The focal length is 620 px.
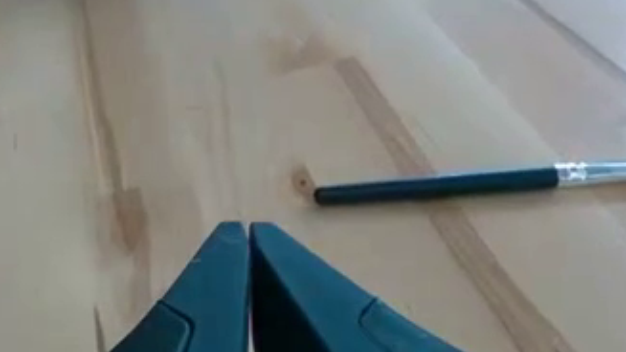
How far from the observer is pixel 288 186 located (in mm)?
241

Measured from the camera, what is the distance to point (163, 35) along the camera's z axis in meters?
0.312

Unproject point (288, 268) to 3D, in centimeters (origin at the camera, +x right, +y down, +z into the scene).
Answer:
(-0.4, 1.3, 8.7)

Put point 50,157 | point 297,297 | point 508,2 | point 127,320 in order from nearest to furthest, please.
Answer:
point 297,297
point 127,320
point 50,157
point 508,2

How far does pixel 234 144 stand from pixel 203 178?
0.022 meters

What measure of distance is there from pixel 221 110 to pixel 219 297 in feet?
0.664

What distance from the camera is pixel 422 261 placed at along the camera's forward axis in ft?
0.715

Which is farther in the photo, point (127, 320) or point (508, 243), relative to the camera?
point (508, 243)

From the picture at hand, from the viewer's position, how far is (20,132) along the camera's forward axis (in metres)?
0.264

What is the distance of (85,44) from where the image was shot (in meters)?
0.310

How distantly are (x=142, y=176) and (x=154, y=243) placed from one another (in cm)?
3.5

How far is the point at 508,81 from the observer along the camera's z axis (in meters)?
0.280

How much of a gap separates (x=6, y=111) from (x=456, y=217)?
0.665 ft

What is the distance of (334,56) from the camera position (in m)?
0.295

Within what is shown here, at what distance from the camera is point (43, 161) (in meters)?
0.251

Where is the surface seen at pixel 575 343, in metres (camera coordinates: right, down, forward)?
(0.074, 0.048, 0.199)

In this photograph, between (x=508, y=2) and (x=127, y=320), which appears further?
(x=508, y=2)

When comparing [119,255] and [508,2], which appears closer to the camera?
[119,255]

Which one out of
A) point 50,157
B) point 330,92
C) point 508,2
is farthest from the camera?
point 508,2

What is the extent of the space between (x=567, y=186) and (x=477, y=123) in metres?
0.041

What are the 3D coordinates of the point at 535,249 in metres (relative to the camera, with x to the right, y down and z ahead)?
(0.071, 0.024, 0.221)

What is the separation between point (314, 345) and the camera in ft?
0.231

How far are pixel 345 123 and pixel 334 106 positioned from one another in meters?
0.012
